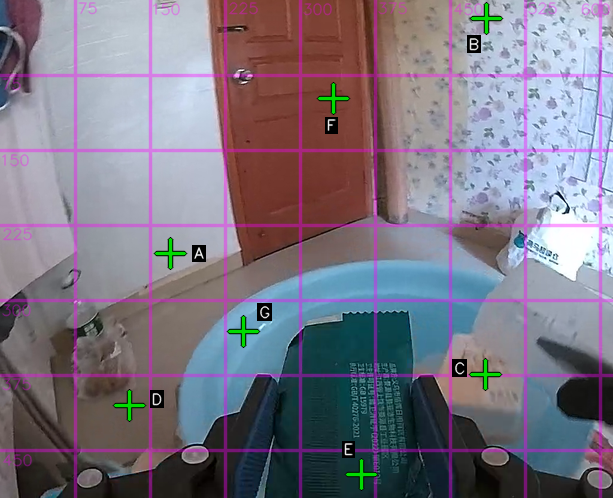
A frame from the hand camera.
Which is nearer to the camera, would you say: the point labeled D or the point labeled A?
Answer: the point labeled D
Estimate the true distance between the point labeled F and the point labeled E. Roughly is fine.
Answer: 176 centimeters
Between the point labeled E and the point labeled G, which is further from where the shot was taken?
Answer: the point labeled G
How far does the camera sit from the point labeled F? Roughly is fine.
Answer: 166 centimeters
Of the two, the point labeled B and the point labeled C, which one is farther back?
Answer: the point labeled B
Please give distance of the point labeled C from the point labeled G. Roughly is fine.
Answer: 16 centimeters
